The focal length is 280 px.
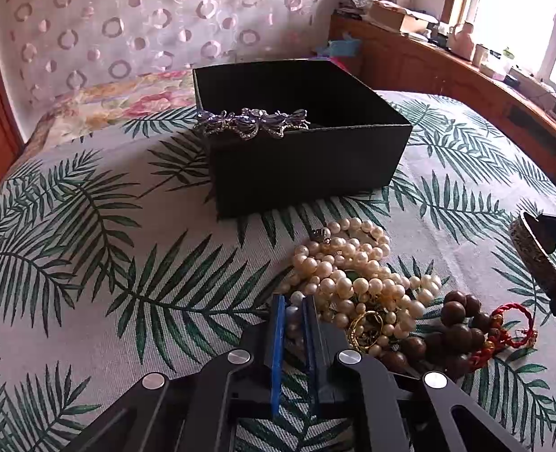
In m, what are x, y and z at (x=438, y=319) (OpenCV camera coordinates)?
(0.089, 0.052, 0.130)

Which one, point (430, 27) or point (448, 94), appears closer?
point (448, 94)

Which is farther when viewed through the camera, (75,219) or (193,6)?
(193,6)

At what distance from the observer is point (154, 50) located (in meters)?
1.451

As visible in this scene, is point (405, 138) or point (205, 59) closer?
point (405, 138)

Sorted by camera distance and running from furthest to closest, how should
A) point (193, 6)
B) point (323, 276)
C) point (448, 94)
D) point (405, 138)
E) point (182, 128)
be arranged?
point (193, 6)
point (448, 94)
point (182, 128)
point (405, 138)
point (323, 276)

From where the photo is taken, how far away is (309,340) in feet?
0.294

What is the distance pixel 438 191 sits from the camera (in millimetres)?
201

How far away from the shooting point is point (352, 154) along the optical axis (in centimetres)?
15.8

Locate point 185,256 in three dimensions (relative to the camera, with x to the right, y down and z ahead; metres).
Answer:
(-0.052, 0.017, 0.150)

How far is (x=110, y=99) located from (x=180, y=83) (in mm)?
312

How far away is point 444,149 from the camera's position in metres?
0.248

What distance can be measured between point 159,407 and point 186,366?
5.9 cm

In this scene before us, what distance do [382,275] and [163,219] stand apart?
13.4cm

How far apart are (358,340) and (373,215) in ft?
0.294

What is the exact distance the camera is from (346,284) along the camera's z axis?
126mm

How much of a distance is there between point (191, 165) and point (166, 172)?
20mm

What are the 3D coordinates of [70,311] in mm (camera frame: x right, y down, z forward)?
(-120, 48, 120)

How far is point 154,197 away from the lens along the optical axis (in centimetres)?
17.9

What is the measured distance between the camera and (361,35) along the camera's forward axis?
1.514 m

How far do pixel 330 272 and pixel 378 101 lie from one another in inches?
5.19

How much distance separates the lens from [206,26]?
147.6 centimetres

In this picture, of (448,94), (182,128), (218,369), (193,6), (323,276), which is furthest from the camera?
(193,6)
